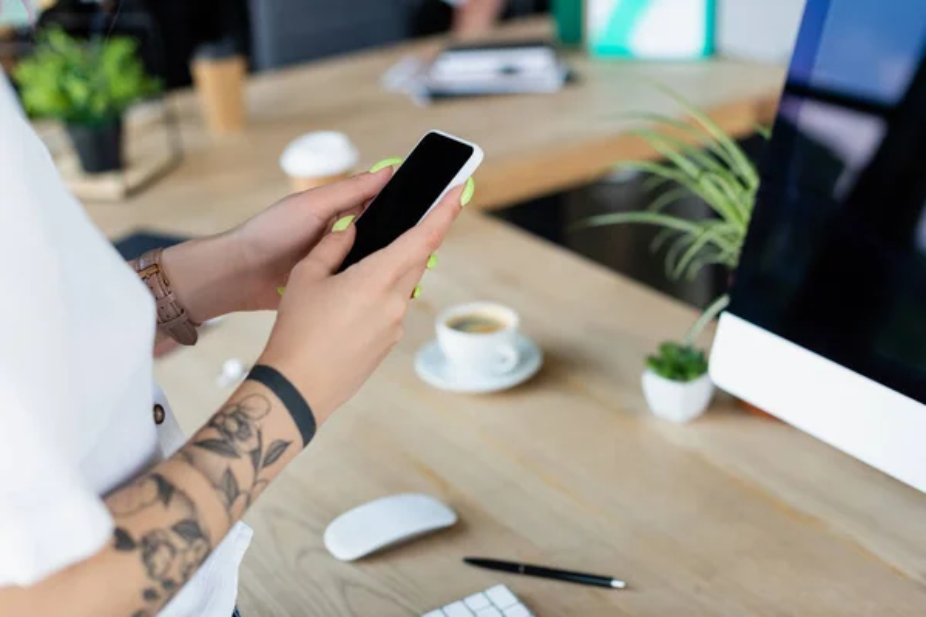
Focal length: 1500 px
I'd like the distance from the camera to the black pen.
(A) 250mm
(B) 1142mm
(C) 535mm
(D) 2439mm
(B)

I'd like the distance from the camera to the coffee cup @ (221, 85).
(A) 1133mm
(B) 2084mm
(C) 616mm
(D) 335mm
(B)

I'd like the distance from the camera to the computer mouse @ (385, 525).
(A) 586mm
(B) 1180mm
(B)

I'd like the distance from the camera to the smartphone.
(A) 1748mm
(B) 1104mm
(B)

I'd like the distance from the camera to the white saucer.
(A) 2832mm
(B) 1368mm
(B)

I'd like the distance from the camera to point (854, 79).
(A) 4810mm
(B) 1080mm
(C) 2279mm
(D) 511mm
(B)

